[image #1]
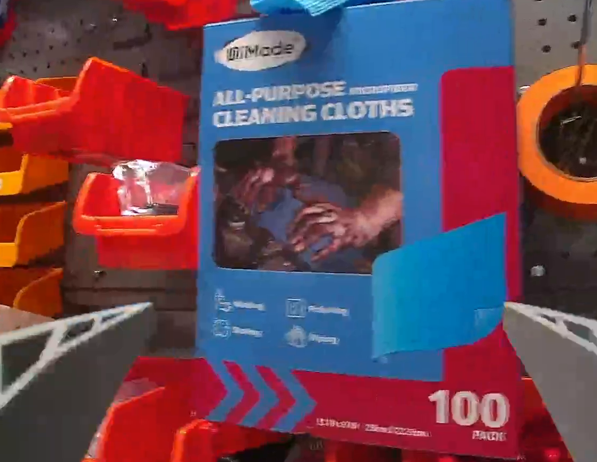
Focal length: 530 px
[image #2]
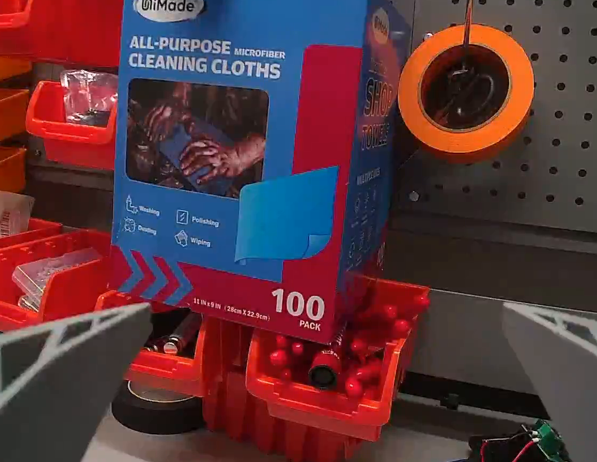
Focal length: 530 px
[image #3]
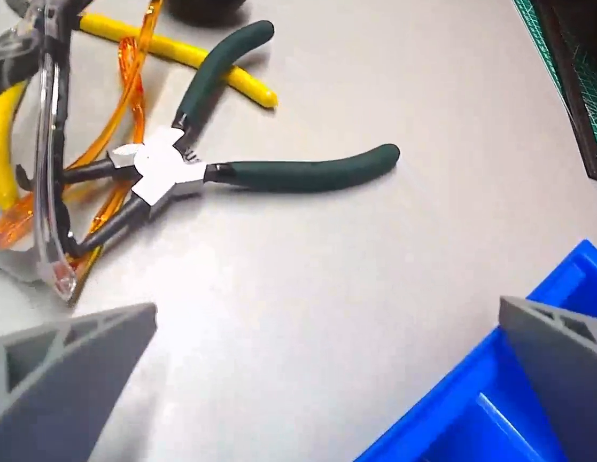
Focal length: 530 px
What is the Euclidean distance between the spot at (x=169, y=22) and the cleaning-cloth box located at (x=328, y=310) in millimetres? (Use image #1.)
391 mm
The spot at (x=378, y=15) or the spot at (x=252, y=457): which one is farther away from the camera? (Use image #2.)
the spot at (x=252, y=457)
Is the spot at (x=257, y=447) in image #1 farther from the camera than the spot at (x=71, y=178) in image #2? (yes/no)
no
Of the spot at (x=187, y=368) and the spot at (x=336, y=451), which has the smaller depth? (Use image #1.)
the spot at (x=336, y=451)
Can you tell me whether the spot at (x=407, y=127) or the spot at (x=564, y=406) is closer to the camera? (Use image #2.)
the spot at (x=564, y=406)
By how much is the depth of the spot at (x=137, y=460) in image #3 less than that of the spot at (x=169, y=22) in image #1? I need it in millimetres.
374 mm
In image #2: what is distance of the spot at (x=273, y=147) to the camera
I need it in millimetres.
335 mm
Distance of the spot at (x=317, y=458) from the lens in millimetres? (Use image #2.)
457 mm
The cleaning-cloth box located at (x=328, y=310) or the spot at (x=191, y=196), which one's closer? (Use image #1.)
the cleaning-cloth box located at (x=328, y=310)
